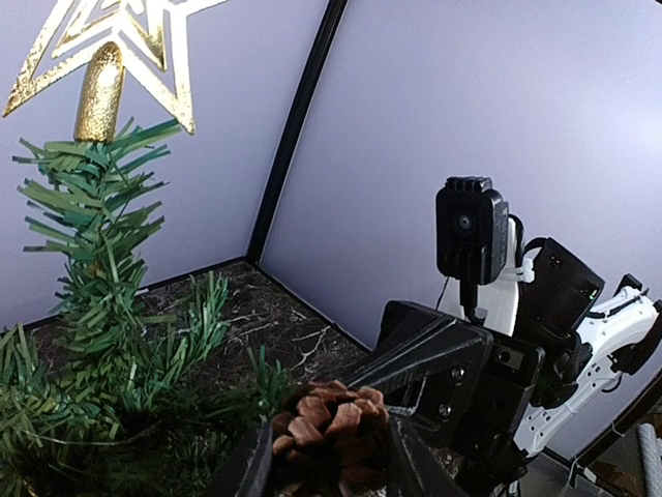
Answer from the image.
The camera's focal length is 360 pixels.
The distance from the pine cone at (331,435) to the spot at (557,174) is 65.0 cm.
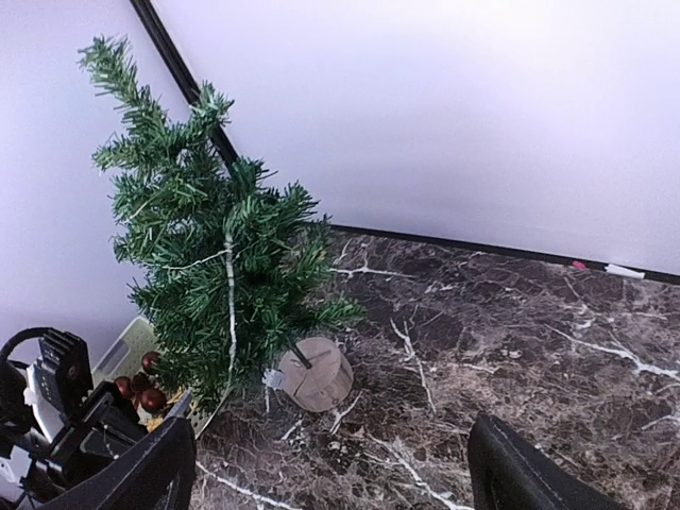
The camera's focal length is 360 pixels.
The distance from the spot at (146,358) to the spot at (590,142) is 80.1 cm.
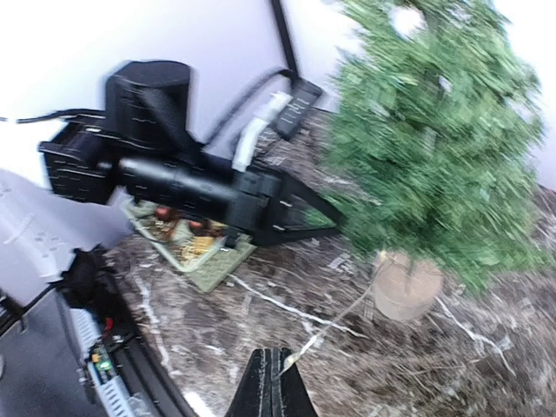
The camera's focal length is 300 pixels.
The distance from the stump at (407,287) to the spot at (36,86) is 72.2 cm.
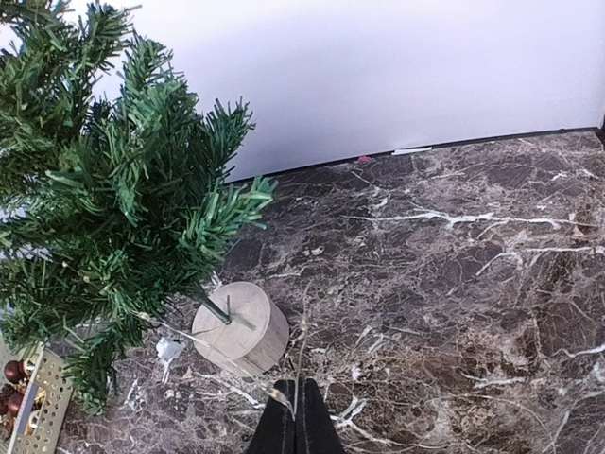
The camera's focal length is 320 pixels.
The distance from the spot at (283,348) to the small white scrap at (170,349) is 16.1 cm.
